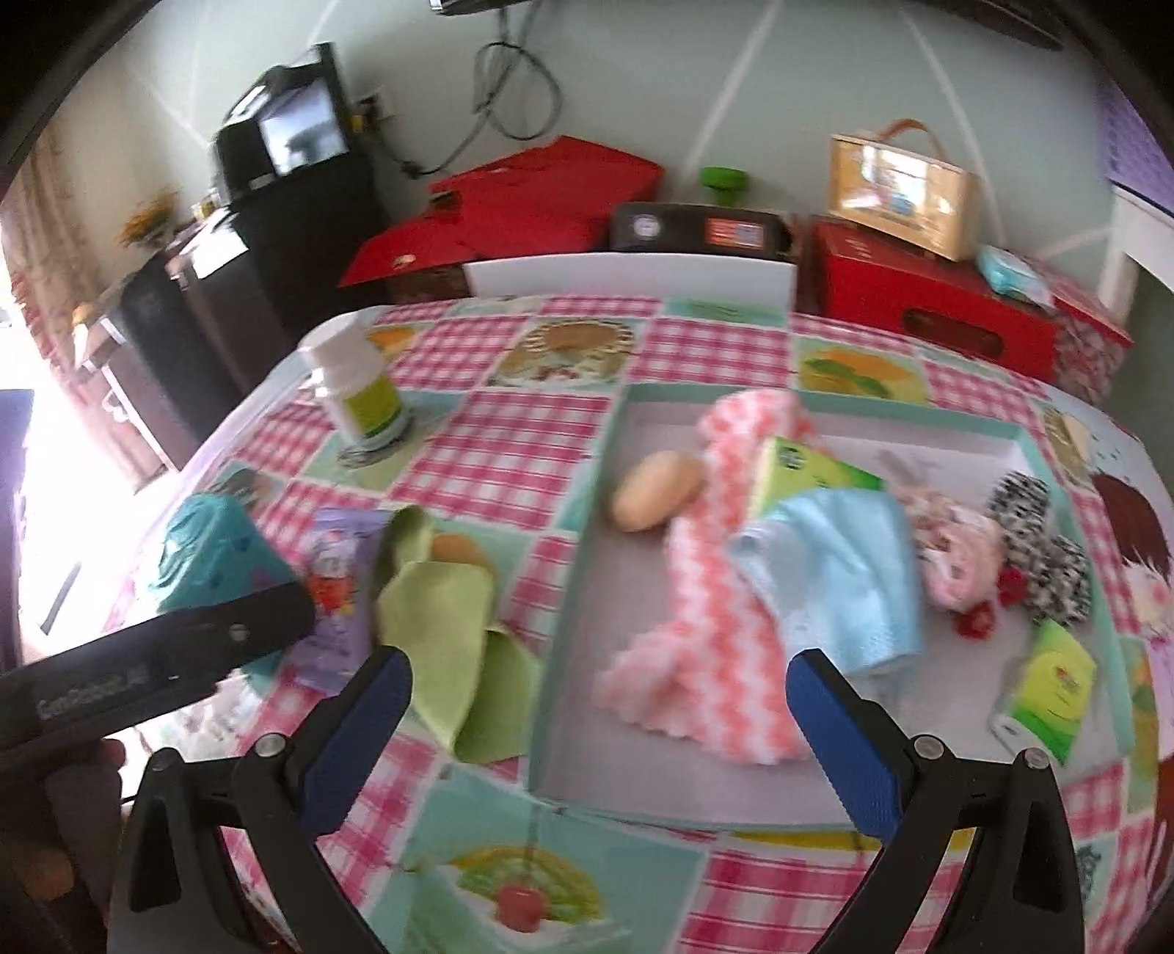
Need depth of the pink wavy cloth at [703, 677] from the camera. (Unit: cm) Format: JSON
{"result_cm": 15.6}
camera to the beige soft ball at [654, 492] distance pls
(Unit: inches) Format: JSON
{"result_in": 8.1}
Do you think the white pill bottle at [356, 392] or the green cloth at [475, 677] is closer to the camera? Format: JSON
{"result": "green cloth"}
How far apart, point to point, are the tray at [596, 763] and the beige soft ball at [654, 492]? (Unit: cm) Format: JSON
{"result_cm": 12.1}
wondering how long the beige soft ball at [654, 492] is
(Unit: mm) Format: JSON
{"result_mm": 48}
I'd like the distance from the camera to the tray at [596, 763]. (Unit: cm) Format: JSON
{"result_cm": 16.0}
